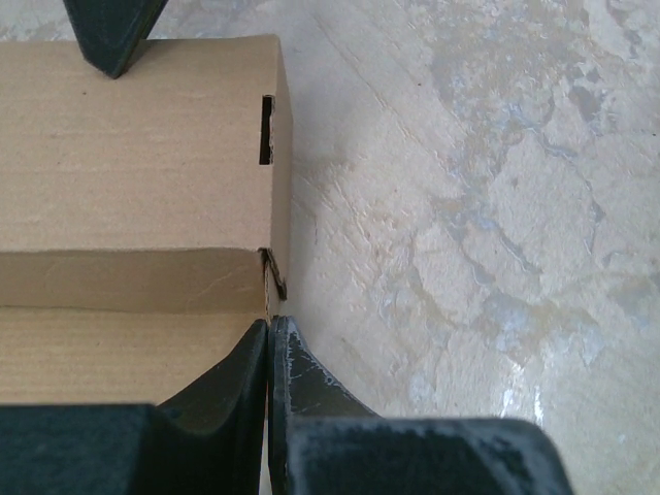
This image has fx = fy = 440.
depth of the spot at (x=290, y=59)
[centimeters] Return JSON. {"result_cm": 23.4}
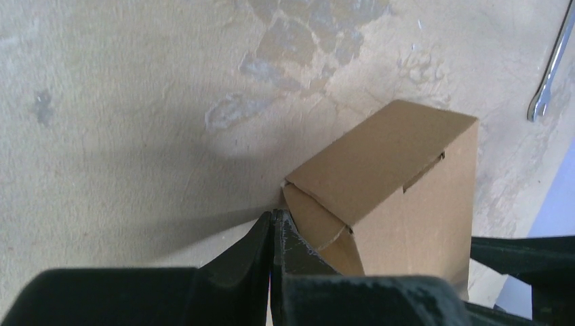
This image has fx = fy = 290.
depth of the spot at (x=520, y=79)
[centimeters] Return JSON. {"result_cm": 27.2}
